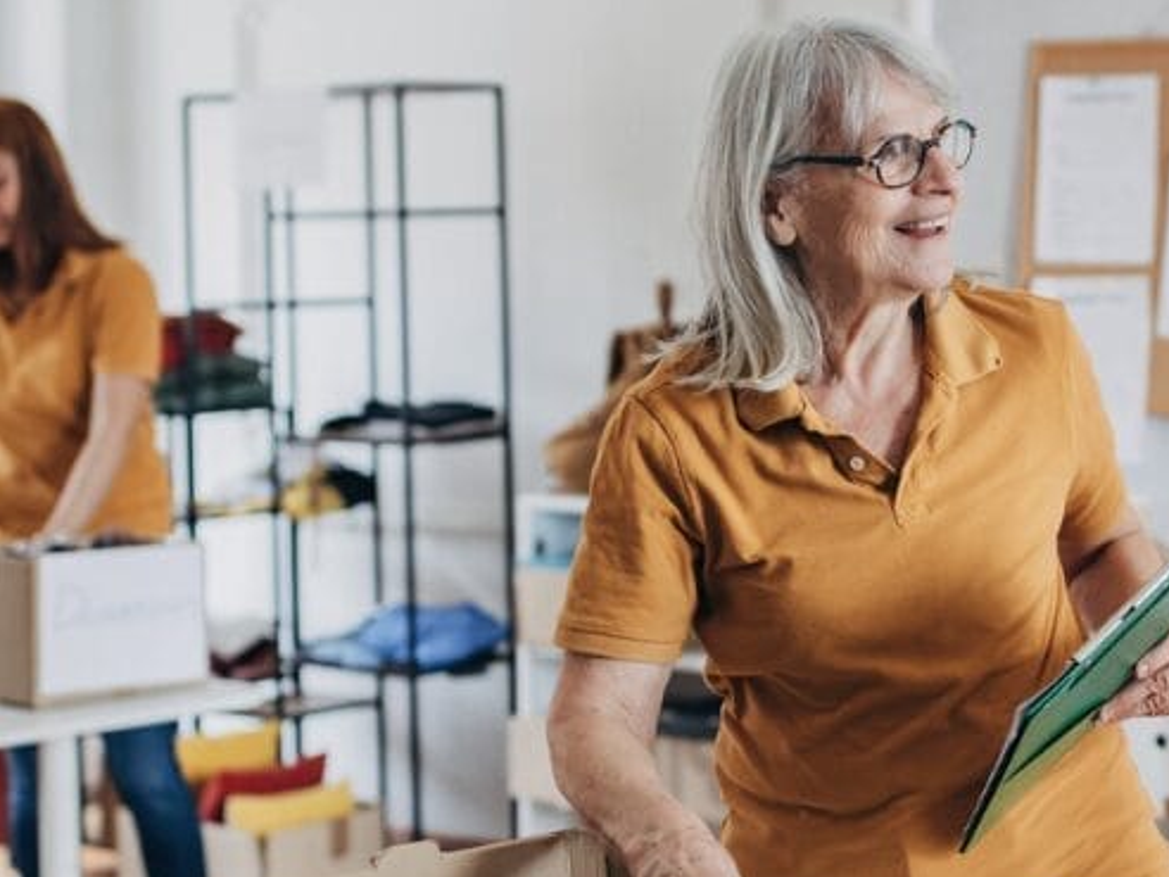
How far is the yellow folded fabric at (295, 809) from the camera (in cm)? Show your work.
Edges: (216, 823), (355, 805)
Actual size ≈ 26.8 cm
Size in pixels = √((355 − 216)² + (823 − 805)²) = 140 px
Focal length ≈ 2760 px
Depth = focal length × actual size ÷ size in pixels = 2760 × 26.8 ÷ 140 = 528.3 cm
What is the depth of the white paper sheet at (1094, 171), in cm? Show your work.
Edges: (1098, 73), (1093, 268)
Actual size ≈ 34.2 cm
Size in pixels = √((1098 − 1093)² + (268 − 73)²) = 195 px
Depth = focal length × actual size ÷ size in pixels = 2760 × 34.2 ÷ 195 = 484.1 cm
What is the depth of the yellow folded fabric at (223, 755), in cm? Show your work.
Edges: (179, 758), (280, 741)
Actual size ≈ 20.9 cm
Size in pixels = √((280 − 179)² + (758 − 741)²) = 102 px
Depth = focal length × actual size ÷ size in pixels = 2760 × 20.9 ÷ 102 = 565.5 cm
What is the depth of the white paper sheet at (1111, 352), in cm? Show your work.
Edges: (1035, 275), (1136, 465)
Actual size ≈ 37.9 cm
Size in pixels = √((1136 − 1035)² + (465 − 275)²) = 215 px
Depth = focal length × actual size ÷ size in pixels = 2760 × 37.9 ÷ 215 = 486.5 cm
